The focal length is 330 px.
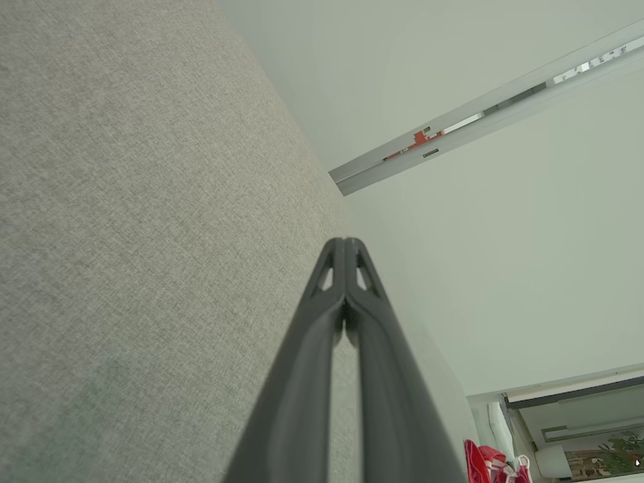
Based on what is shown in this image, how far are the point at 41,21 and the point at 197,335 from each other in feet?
0.614

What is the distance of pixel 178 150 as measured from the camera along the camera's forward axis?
21.6 cm

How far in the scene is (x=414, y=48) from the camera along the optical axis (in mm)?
600

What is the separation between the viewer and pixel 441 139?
68.8 centimetres

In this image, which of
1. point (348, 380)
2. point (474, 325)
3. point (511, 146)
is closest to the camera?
point (348, 380)

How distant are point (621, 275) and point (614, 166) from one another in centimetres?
33.4

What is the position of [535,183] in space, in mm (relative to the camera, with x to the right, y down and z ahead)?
(483, -132, 708)

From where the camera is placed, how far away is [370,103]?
2.207 feet

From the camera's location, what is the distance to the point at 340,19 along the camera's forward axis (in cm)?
59.5

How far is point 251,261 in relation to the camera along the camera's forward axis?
0.239 metres

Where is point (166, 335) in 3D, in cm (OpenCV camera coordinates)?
(-7.9, 4.8, 17.1)

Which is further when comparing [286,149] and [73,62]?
[286,149]

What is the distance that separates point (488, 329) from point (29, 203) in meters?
1.111

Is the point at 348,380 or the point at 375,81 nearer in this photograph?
the point at 348,380

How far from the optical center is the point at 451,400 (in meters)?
0.586

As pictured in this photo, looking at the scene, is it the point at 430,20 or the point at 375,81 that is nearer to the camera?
the point at 430,20

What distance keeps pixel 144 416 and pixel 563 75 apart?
31.59 inches

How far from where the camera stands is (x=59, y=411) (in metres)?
0.129

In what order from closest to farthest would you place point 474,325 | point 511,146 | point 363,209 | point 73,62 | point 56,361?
point 56,361 < point 73,62 < point 511,146 < point 363,209 < point 474,325

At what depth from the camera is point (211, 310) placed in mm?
197

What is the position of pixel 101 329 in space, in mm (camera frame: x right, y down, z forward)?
(-97, 39, 148)

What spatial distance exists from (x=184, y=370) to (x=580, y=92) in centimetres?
79.2

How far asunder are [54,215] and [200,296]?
0.266ft
